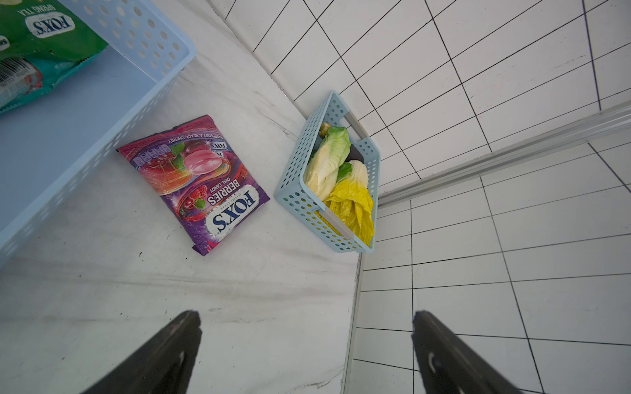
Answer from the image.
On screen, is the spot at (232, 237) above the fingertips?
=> Yes.
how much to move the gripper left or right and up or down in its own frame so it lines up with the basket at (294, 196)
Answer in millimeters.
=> 23 mm left, then 76 mm down.
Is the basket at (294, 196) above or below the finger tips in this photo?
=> Above.
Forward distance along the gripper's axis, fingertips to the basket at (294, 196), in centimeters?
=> 27.0 cm.
